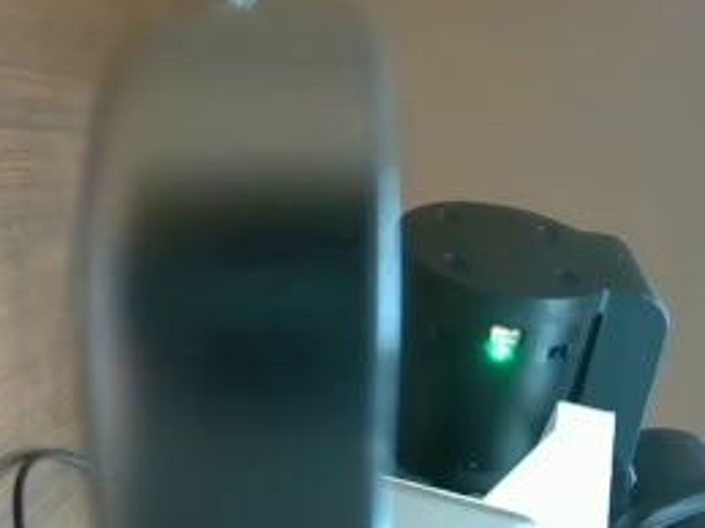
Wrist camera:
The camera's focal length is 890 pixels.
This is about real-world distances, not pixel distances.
The estimated distance from point 20,265 to point 28,338 is 3.1 cm.
Weighing point 28,338 against point 624,366 for camera distance, the nearer is point 624,366.
Between point 20,265 and point 581,268, the object deeper in the scene is point 20,265.
Point 44,398 and point 581,268 sit about 25.5 cm from each other.
